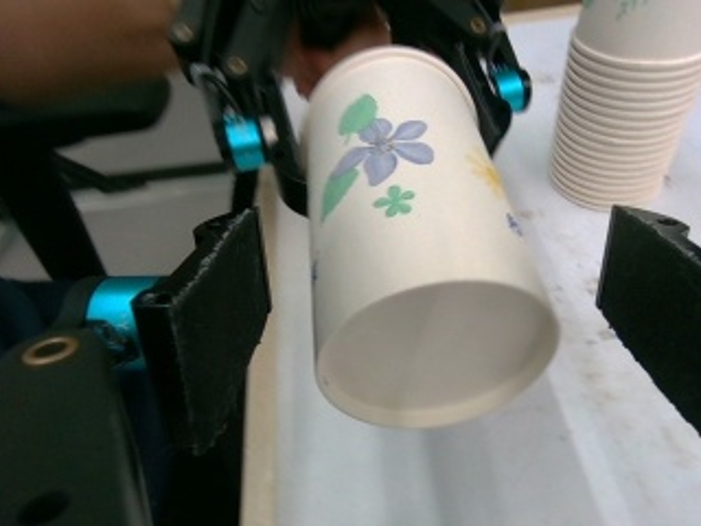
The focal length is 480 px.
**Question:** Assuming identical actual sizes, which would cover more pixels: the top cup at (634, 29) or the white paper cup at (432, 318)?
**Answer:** the white paper cup

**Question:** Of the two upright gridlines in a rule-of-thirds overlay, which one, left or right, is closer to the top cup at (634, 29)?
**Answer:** right

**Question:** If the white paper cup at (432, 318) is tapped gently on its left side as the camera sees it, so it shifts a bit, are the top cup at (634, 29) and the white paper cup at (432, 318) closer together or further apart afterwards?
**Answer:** closer together

